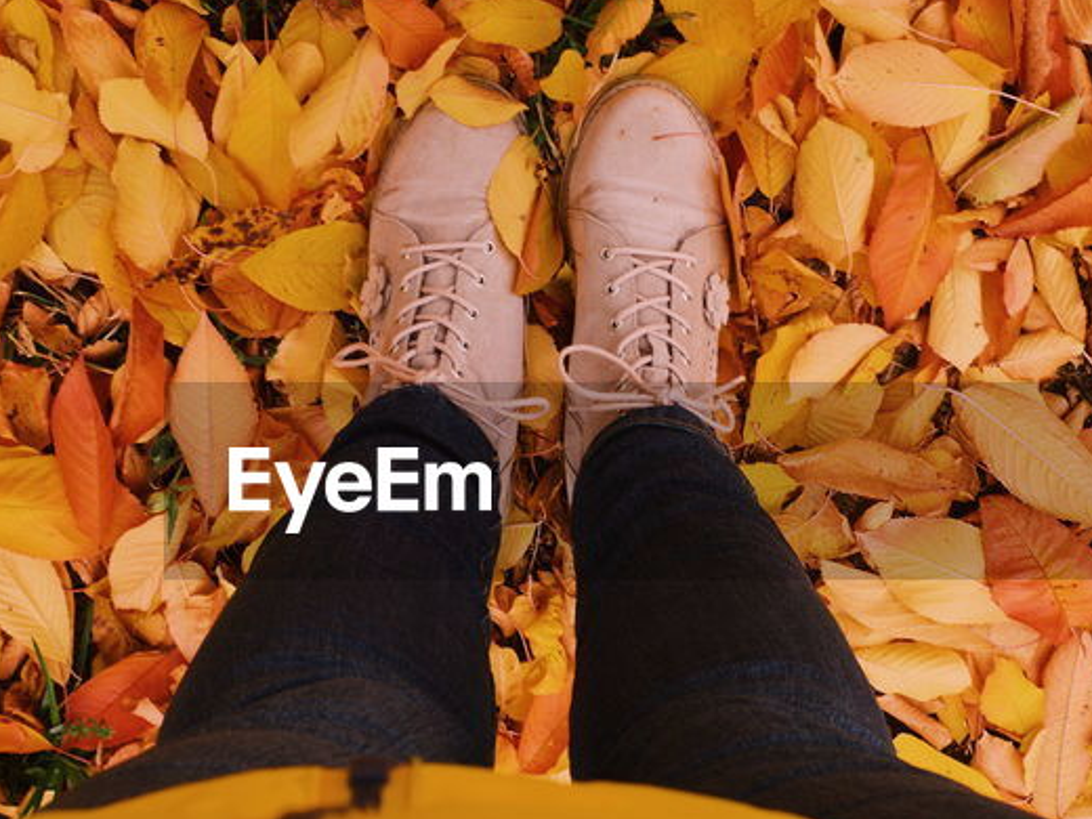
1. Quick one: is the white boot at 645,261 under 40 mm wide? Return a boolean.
False
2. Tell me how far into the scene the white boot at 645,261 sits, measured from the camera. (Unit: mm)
Around 915 mm.
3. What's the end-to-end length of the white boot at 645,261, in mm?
Around 249 mm.
